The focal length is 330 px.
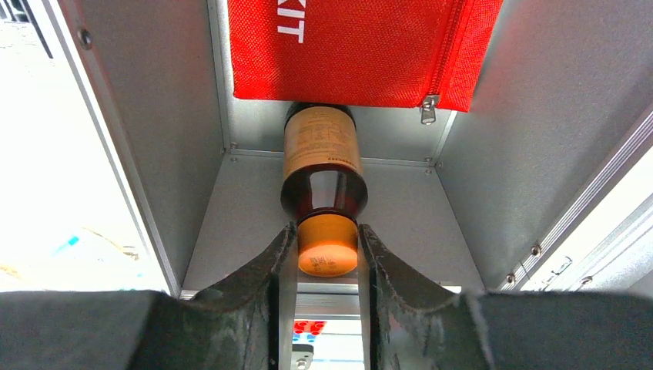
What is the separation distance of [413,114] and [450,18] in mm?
69

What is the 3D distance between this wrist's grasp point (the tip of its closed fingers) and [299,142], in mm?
54

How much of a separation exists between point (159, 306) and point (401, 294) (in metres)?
0.052

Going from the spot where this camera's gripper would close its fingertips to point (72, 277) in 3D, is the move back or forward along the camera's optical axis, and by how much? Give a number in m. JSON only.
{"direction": "forward", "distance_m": 0.143}

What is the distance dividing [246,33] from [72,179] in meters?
0.174

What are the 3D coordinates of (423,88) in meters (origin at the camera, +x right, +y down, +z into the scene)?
(0.059, -0.063, 0.208)

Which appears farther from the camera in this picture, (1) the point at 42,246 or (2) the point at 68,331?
(1) the point at 42,246

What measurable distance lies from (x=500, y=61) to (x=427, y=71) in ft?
0.140

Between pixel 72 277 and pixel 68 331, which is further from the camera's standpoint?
pixel 72 277

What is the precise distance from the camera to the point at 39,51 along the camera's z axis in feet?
0.597

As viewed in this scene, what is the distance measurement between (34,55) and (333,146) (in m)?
0.174

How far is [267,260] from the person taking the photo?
98 mm

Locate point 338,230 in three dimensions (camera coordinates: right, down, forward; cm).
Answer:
(0.4, 1.7, 13.8)

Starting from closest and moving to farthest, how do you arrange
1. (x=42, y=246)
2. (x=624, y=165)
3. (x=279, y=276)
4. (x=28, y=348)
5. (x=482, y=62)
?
(x=28, y=348) → (x=279, y=276) → (x=624, y=165) → (x=482, y=62) → (x=42, y=246)

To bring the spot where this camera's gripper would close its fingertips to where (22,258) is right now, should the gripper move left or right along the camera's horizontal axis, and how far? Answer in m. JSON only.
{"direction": "left", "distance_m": 0.281}

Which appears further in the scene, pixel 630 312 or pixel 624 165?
pixel 624 165

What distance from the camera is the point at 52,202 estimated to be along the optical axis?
10.14 inches

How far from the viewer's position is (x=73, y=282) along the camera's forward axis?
300 mm

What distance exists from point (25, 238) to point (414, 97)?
341 millimetres

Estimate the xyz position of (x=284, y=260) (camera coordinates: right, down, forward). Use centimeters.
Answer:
(-1.3, 2.1, 9.8)

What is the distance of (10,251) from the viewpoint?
296mm

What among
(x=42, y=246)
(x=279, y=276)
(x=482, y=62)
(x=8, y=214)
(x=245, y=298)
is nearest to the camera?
(x=245, y=298)

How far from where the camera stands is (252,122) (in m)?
0.233

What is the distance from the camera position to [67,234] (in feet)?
0.881

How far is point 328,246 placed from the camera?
0.134 m

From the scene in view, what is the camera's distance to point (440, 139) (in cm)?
25.4

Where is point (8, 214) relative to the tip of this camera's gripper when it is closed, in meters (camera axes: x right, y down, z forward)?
(-0.256, 0.002, 0.115)
